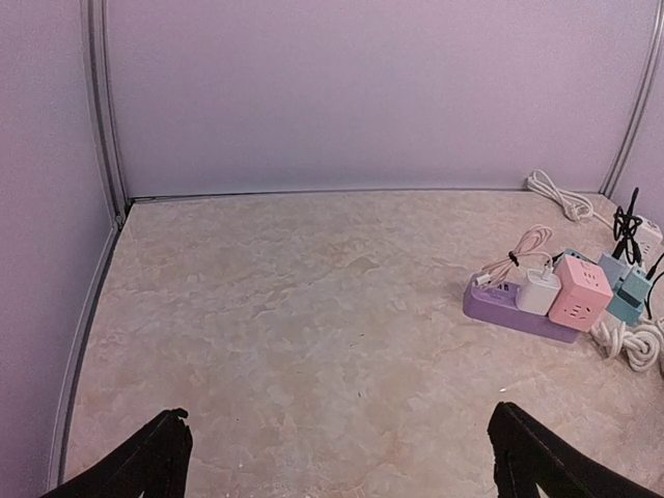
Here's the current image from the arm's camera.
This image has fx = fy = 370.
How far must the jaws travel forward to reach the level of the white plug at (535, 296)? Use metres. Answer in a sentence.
Along the gripper's pointing direction, the white plug at (535, 296) lies ahead of the fingertips by 0.242 m.
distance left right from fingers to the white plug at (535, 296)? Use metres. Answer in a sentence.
For the fingers to line up with the white plug at (535, 296), the hand should shift 0.227 m right.
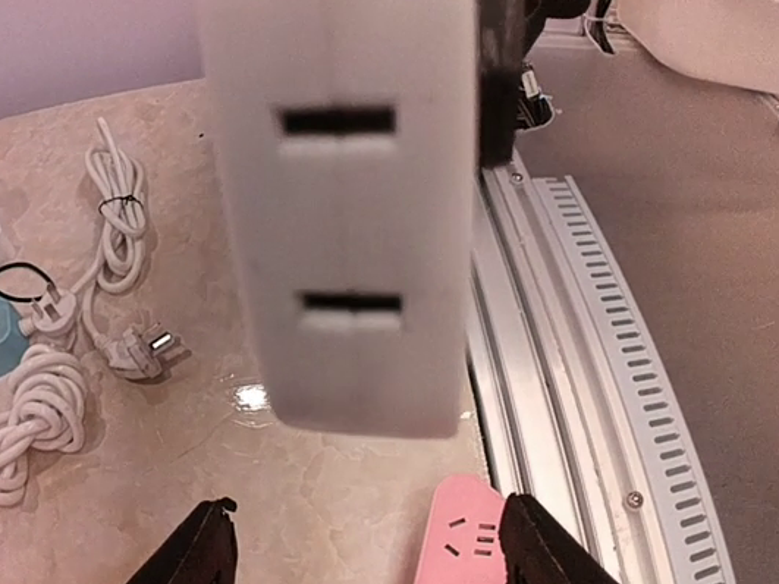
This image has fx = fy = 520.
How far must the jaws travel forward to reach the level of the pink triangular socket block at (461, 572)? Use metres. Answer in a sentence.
Along the gripper's pointing direction, the pink triangular socket block at (461, 572) lies ahead of the fingertips by 0.055 m.
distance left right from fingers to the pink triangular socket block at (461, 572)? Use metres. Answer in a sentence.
For the fingers to line up with the pink triangular socket block at (461, 572), the hand should shift 0.043 m right.
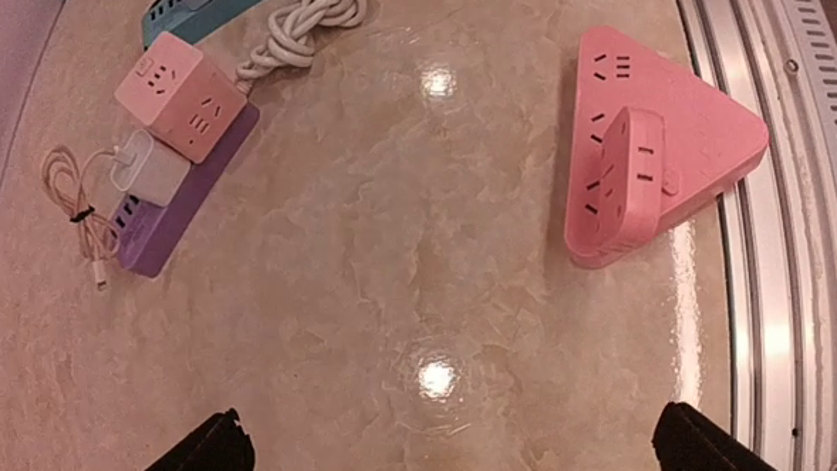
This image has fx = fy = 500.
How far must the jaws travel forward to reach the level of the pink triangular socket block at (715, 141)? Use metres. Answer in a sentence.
Along the gripper's pointing direction, the pink triangular socket block at (715, 141) lies ahead of the fingertips by 0.173 m.
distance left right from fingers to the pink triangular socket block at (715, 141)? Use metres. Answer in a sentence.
For the fingers to line up with the pink triangular socket block at (715, 141), the hand should shift 0.150 m right.
